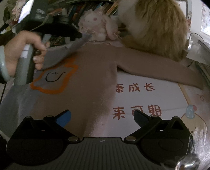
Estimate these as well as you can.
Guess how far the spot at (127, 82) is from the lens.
Around 8.8 inches
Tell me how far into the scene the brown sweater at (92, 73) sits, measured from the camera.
Around 9.7 inches
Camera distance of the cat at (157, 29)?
Around 8.8 inches
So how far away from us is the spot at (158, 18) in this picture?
Around 8.0 inches
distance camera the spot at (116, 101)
Around 7.5 inches
